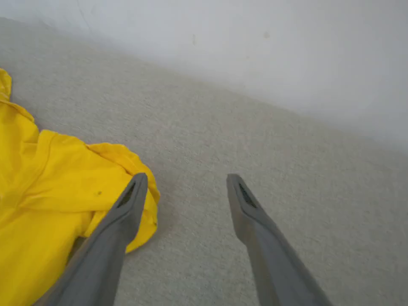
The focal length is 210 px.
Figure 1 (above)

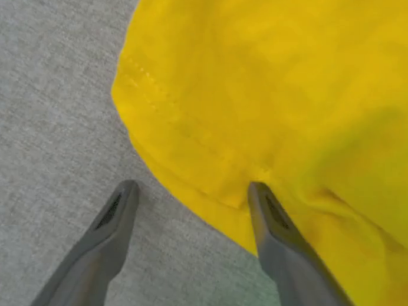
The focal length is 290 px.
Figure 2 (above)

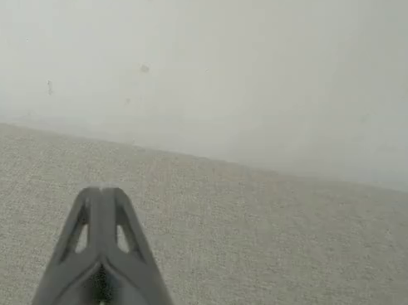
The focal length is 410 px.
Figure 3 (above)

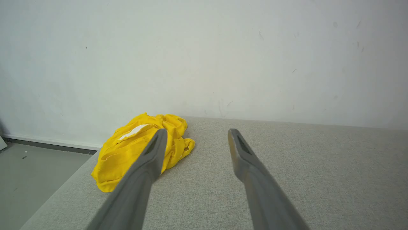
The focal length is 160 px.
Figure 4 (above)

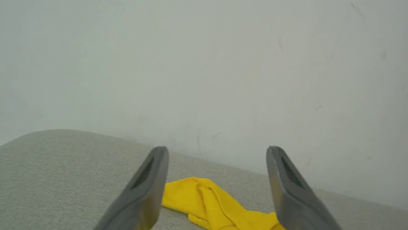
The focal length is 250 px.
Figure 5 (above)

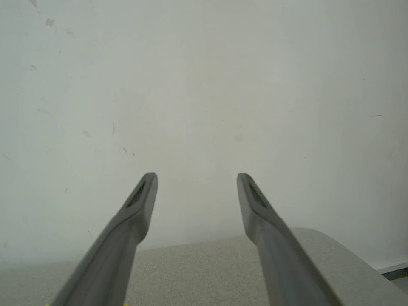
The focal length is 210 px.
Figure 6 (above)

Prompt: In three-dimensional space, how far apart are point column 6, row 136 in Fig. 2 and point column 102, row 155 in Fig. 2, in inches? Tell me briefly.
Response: Best guess: 1.4 inches.

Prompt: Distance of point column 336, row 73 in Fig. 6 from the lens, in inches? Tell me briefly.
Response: It's 19.3 inches away.

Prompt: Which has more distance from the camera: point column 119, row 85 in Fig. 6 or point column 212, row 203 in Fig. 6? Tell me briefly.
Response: Looks like point column 212, row 203 in Fig. 6.

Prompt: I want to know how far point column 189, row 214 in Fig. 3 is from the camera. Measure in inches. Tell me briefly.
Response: Roughly 13.4 inches.

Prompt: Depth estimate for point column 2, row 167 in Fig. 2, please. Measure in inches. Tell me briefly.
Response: 3.9 inches.

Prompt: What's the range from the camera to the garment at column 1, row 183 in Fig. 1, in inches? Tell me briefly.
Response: Maybe 7.1 inches.

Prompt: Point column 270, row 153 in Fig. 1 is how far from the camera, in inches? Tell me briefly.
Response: The camera is 10.5 inches from point column 270, row 153 in Fig. 1.

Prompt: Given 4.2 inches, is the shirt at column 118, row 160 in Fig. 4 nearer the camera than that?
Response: Nope.

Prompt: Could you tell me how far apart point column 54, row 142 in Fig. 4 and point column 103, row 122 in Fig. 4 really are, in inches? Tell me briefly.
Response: My estimate is 18.9 inches.

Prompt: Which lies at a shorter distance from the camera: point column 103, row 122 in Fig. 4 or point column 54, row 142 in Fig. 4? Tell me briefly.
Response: The nearer one is point column 103, row 122 in Fig. 4.

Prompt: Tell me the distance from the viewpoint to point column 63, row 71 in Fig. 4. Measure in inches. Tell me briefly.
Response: It's roughly 26.2 inches from the lens.

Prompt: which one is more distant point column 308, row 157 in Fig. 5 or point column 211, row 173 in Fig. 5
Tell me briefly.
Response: Farther: point column 308, row 157 in Fig. 5

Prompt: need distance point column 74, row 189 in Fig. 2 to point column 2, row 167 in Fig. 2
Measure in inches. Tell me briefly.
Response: It's about 1.1 inches.

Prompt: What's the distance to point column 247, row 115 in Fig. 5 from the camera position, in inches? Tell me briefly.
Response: Depth: 21.7 inches.

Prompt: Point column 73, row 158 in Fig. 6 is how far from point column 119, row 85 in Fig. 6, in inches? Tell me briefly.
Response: Around 8.1 inches, point to point.

